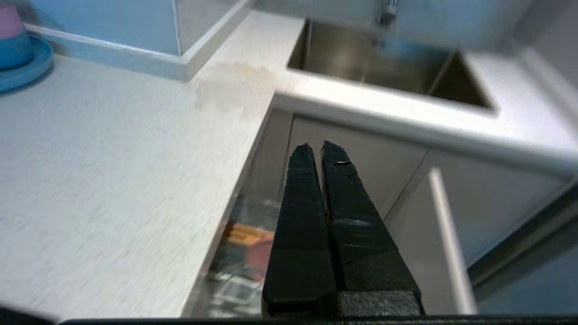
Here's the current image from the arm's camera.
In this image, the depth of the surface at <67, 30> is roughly 57.4 cm.
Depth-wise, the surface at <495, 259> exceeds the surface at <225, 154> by 42.3 cm.
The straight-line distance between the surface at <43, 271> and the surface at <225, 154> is 25.2 cm.
